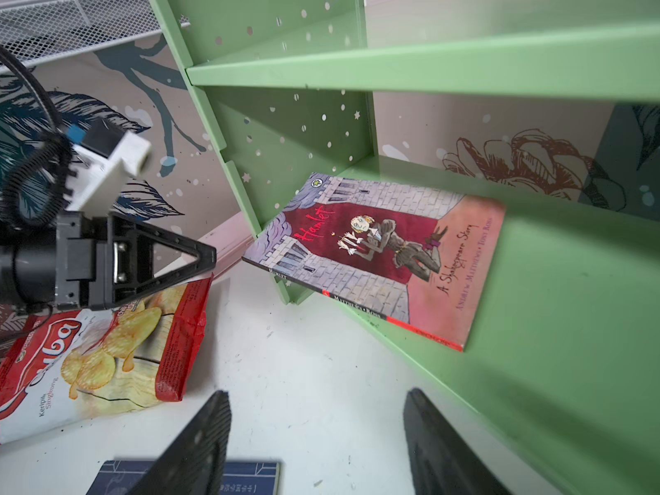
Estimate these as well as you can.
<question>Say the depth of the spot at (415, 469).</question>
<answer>3.4 inches.</answer>
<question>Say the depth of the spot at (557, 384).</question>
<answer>5.8 inches.</answer>
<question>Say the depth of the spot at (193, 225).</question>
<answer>23.4 inches.</answer>
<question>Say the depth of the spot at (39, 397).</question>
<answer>11.4 inches.</answer>
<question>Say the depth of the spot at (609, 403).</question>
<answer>5.4 inches.</answer>
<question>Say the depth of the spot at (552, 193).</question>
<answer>15.7 inches.</answer>
